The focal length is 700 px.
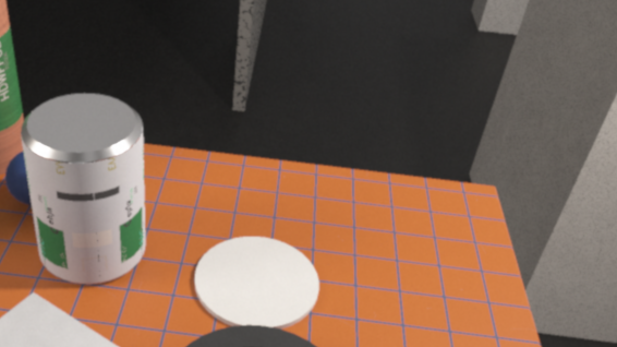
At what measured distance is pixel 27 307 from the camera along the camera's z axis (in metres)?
0.322

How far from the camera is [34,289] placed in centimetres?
44.9

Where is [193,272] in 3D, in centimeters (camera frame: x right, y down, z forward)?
(-8.1, 6.9, 48.2)

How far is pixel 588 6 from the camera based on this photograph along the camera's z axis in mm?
1234

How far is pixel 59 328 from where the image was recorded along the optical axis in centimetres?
31.5

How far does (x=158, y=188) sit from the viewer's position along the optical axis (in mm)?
550

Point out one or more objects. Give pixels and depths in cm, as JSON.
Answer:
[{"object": "coaster", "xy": [256, 283], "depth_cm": 47.7}, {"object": "can", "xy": [86, 186], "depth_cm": 40.5}]

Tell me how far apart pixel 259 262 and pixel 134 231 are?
3.66 inches

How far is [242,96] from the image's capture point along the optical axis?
1893mm

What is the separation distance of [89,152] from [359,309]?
0.208m

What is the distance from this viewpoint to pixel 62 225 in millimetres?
423

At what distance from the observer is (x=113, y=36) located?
2186 millimetres

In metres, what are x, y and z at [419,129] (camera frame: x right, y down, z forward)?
(0.303, -0.122, 1.963)
